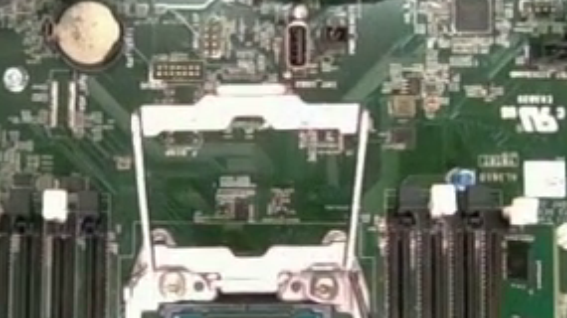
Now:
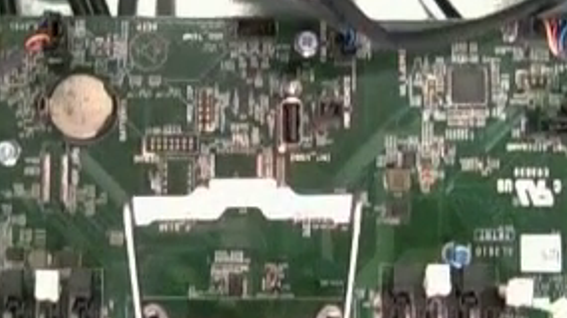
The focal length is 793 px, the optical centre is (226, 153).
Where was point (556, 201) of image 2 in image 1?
[559, 128]
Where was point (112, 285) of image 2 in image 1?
[119, 209]
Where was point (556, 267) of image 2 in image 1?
[559, 193]
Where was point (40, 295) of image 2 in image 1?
[48, 215]
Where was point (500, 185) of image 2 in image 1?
[504, 112]
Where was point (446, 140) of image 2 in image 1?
[450, 67]
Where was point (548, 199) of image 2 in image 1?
[551, 126]
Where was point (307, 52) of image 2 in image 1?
out of view
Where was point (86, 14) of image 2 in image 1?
out of view
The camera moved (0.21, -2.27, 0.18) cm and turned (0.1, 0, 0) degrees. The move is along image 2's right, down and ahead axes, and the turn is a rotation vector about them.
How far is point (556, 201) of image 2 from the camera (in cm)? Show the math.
Same point in image 1: (559, 128)
Lens distortion: small
With the camera's turn undone = (559, 128) rotated by (-0.1, 0, 0) degrees = (559, 129)
Parallax in y = 129 − 201 = -72 px
Pixels from centre = 129 − 153 = -24 px
Depth = (focal length × move down − pixels from centre × move ahead) / parallax = (793 × (-2.27) − (-24) × 0.18) / (-72) = (-1800.11 − (-4.32)) / (-72) = -1795.79 / (-72) = 24.9 cm
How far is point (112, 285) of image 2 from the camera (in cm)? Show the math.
Same point in image 1: (119, 209)
Lens distortion: small
With the camera's turn undone = (119, 209) rotated by (-0.1, 0, 0) degrees = (119, 210)
Parallax in y = 210 − 285 = -75 px
Pixels from centre = 210 − 153 = 57 px
Depth = (focal length × move down − pixels from centre × move ahead) / parallax = (793 × (-2.27) − 57 × 0.18) / (-75) = (-1800.11 − 10.26) / (-75) = -1810.37 / (-75) = 24.1 cm
